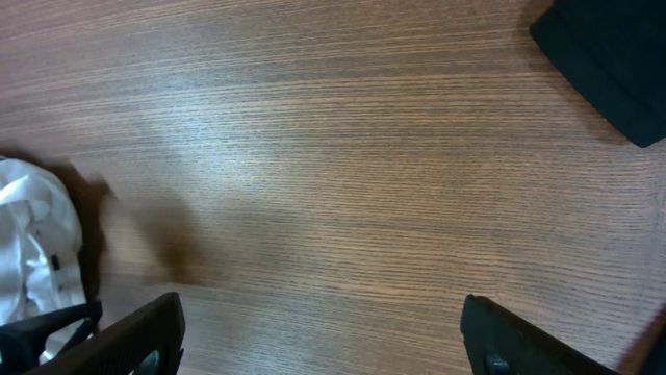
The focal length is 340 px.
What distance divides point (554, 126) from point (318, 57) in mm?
152

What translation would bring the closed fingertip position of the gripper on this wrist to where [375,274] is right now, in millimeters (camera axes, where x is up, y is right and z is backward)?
(-26, 31, -138)

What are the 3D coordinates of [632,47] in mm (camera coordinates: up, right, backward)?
(68, 148, -165)

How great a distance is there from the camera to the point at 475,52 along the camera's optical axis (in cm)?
20.3

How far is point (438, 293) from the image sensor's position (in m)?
0.222

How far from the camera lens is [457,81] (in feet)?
0.680

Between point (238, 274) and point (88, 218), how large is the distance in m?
0.155

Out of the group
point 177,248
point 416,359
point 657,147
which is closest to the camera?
point 657,147

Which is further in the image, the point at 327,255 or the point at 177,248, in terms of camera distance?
the point at 177,248

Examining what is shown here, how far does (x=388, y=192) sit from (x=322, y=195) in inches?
1.83

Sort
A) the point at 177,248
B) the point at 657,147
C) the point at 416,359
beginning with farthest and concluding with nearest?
the point at 177,248 > the point at 416,359 > the point at 657,147

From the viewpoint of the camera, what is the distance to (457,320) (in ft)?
0.723

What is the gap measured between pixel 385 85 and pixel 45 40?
30.2 cm

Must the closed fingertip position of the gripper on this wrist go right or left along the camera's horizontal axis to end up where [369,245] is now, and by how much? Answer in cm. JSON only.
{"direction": "right", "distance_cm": 2.8}

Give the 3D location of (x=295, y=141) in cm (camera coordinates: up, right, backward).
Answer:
(3.2, -2.5, -23.9)

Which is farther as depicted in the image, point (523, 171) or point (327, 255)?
point (327, 255)

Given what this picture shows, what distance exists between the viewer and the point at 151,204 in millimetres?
279

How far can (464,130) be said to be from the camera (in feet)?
0.685

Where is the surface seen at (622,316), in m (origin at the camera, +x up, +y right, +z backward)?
(-0.076, 0.171, -0.195)

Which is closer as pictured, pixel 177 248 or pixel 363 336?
pixel 363 336

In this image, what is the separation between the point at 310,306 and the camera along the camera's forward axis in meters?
0.248

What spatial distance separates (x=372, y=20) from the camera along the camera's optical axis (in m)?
0.217

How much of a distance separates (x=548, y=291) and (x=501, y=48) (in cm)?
14.9

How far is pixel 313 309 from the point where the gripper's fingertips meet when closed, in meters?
0.164

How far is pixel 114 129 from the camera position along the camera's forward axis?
282mm

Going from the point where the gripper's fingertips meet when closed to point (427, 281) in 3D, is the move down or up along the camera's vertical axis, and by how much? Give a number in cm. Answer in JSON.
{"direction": "down", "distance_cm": 2.9}

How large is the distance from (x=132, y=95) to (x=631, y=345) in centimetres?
38.4
